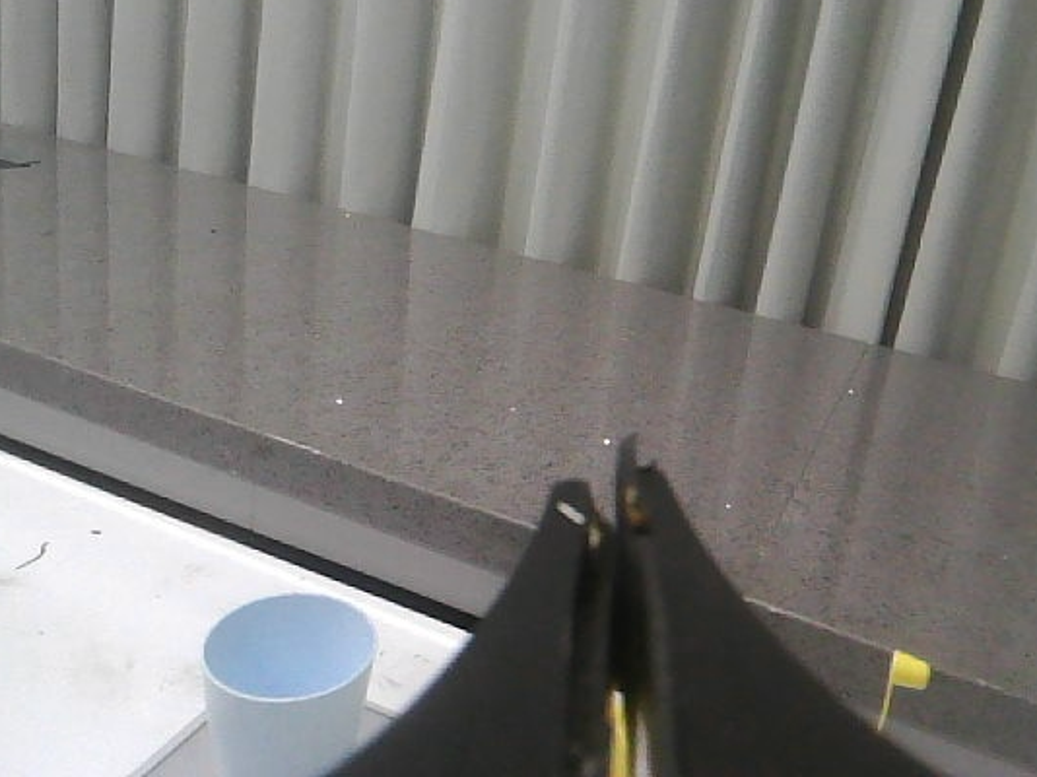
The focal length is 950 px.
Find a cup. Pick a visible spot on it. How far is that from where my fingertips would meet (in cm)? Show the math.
Where the fingertips would meet: at (618, 551), depth ≈ 11.7 cm
Cup: at (286, 659), depth ≈ 45.6 cm
Ahead = object depth - fingertip depth = 45.6 - 11.7 = 33.9 cm
Right of the fingertips ≈ -14.9 cm
Down from the fingertips ≈ 14.4 cm
Distance = √(ahead² + right² + down²) = √(33.9² + (-14.9)² + 14.4²) = 39.7 cm
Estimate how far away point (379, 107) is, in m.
1.364
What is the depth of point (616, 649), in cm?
10.0
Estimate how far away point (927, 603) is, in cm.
59.6
